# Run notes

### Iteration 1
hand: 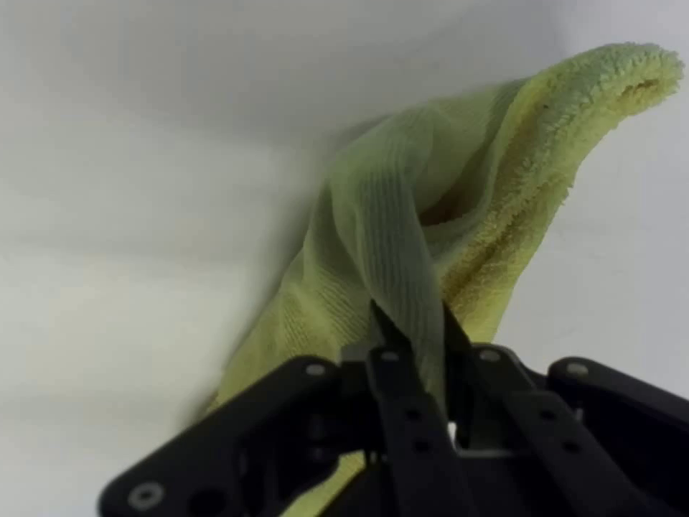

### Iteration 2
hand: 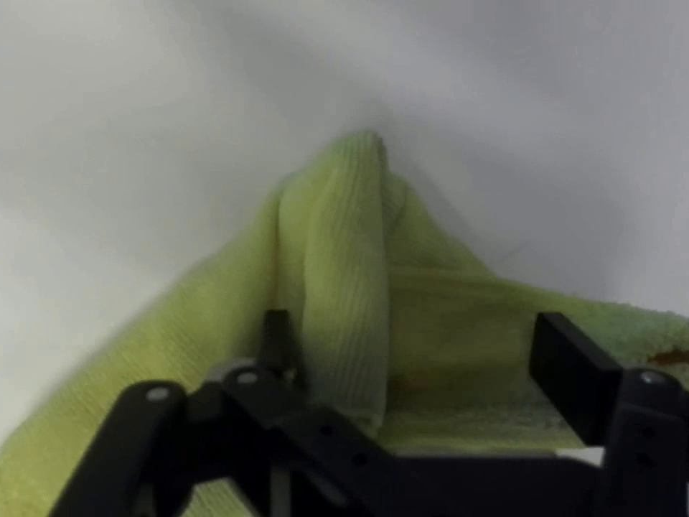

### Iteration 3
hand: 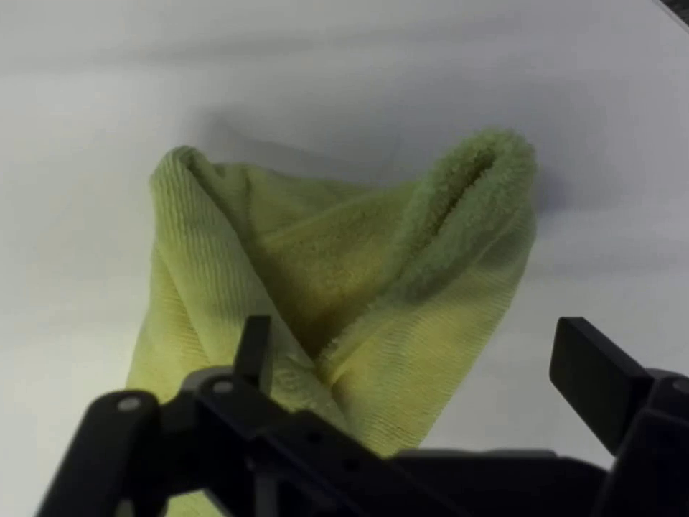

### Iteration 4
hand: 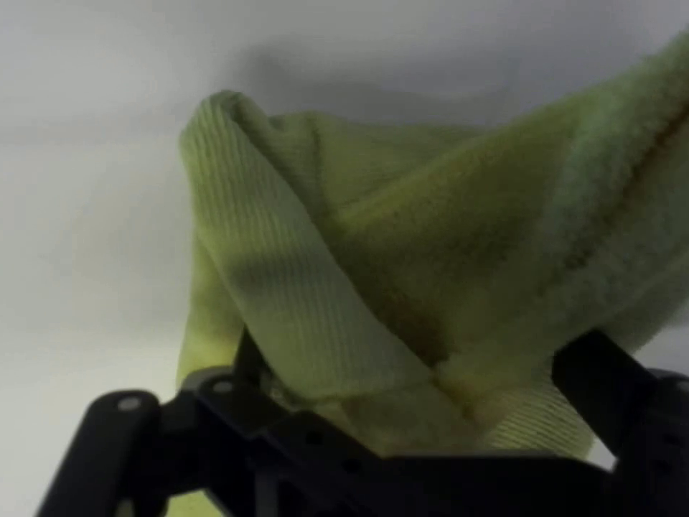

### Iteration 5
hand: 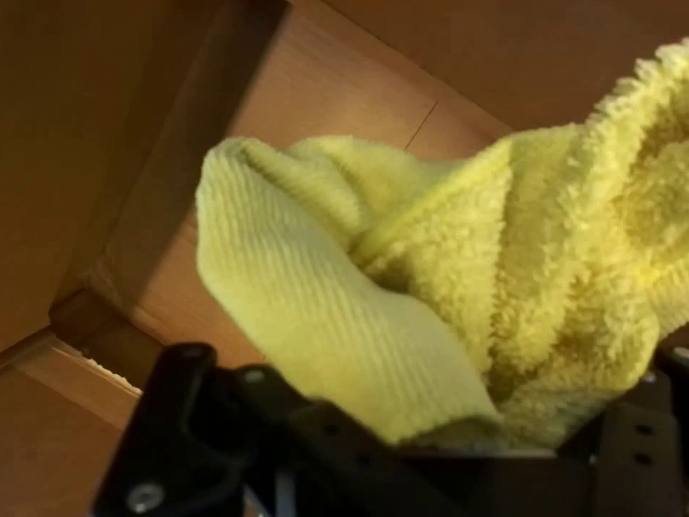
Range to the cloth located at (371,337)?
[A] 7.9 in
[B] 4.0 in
[B]
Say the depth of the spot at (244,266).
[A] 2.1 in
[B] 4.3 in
[B]
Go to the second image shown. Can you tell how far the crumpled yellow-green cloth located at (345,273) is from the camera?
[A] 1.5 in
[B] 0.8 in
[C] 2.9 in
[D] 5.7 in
[D]
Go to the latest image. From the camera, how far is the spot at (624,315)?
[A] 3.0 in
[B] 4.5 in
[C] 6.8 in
[B]
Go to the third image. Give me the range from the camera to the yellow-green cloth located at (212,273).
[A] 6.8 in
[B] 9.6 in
[A]
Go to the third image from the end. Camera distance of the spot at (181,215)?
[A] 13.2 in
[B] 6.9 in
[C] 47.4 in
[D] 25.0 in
[B]
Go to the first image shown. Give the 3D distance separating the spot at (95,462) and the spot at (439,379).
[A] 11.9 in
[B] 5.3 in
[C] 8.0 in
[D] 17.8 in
[C]
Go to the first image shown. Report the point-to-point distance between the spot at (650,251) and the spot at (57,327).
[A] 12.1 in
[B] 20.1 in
[A]
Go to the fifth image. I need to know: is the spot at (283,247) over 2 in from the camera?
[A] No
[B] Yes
[B]
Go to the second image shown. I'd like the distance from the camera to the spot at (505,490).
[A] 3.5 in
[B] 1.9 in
[A]
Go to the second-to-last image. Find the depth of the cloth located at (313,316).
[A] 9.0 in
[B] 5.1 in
[B]
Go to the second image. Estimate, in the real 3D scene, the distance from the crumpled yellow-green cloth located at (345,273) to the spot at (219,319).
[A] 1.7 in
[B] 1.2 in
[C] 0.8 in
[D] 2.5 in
[A]
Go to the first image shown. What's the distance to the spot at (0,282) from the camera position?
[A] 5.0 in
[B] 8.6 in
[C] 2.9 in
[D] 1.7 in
[B]
